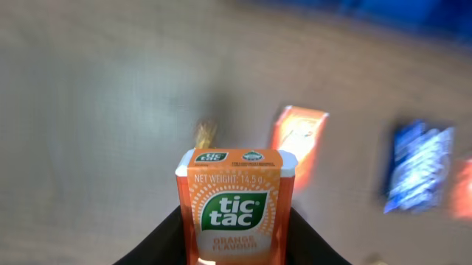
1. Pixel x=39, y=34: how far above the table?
around 0 mm
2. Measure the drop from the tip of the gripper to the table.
around 102 mm
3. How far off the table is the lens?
around 193 mm
